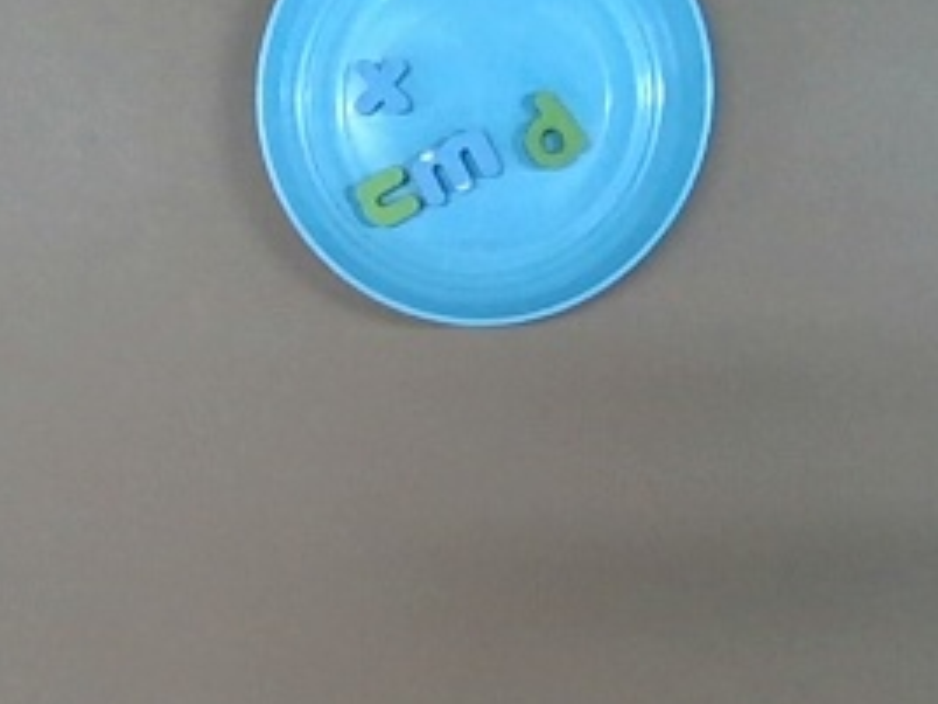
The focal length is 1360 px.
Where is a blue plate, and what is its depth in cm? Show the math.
Pixel: (484, 82)
Edge pixels: (257, 92), (712, 92)
Apparent size = 712 - 257 = 455 px
Actual size: about 20.0 cm
Depth = focal length * actual size / apparent size = 1360 * 20.0 / 455 = 59.8 cm
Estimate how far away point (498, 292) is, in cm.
61.8
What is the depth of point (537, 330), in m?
0.63
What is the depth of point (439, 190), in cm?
62.0
